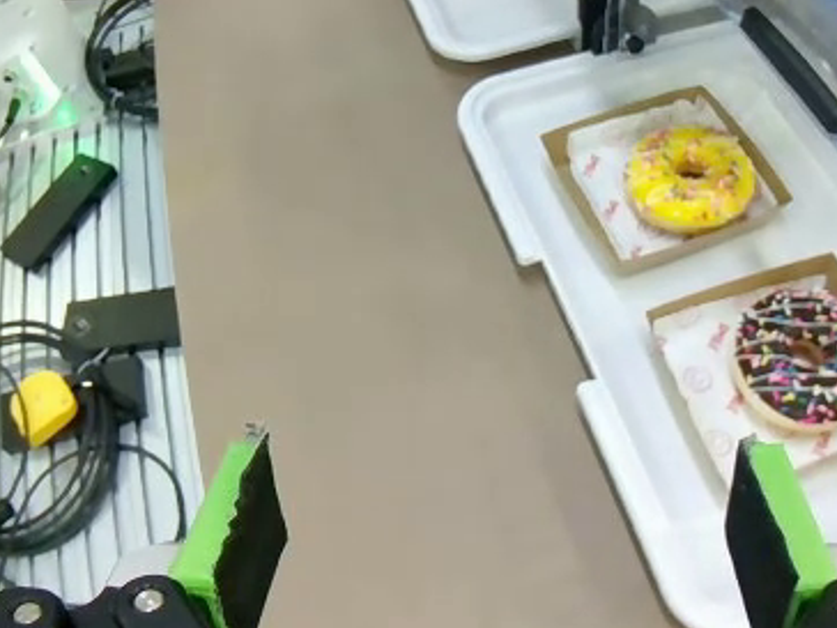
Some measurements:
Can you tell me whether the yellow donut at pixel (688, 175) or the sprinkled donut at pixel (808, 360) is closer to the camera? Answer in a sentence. The sprinkled donut sits closer.
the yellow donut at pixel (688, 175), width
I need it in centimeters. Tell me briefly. Close to 9.4 centimeters.
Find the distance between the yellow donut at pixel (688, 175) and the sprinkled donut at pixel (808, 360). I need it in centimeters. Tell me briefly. Around 17.4 centimeters, point to point.
